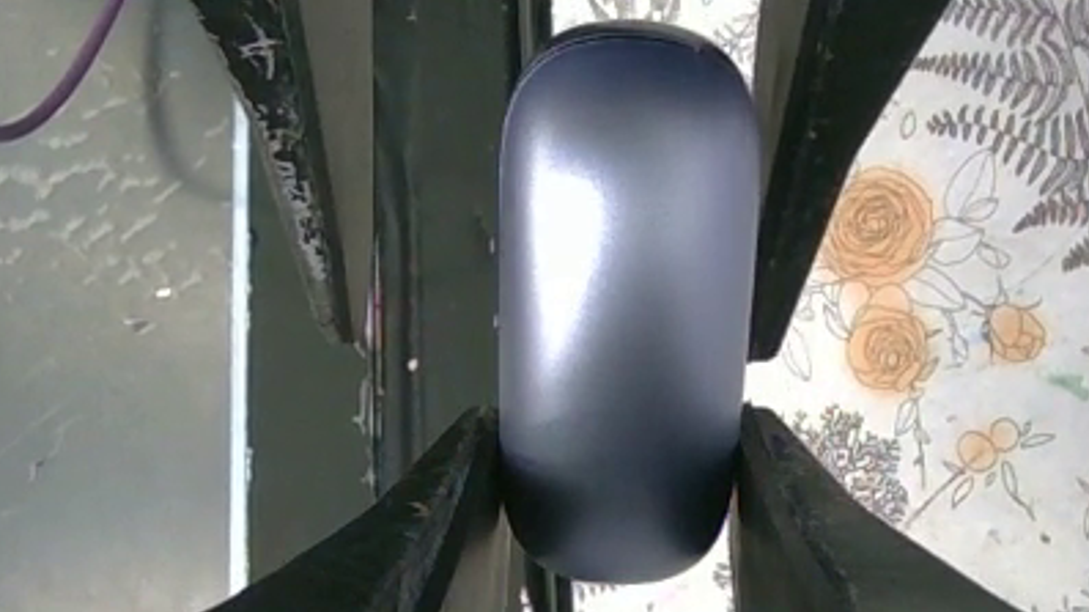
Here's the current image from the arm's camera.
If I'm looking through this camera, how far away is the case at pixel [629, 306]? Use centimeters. Looks like 11.7 centimeters.
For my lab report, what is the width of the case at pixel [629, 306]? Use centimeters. 2.6 centimeters wide.
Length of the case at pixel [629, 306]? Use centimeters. Around 5.9 centimeters, longest side.
